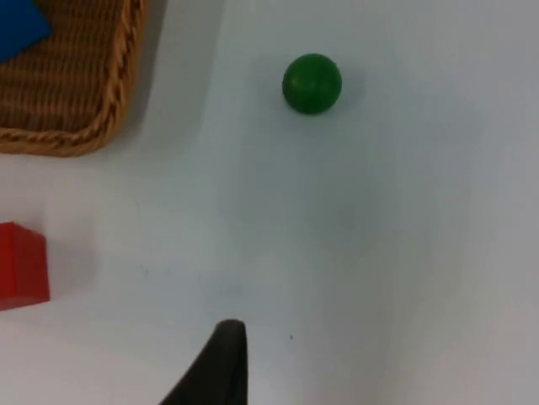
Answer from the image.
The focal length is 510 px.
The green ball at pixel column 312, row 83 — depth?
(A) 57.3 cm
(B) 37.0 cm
(B) 37.0 cm
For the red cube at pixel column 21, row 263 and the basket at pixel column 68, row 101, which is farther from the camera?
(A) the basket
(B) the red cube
(A) the basket
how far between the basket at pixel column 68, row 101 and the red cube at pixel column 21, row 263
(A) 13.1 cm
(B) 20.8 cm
(A) 13.1 cm
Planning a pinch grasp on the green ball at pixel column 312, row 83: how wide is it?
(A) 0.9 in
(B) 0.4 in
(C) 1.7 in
(C) 1.7 in
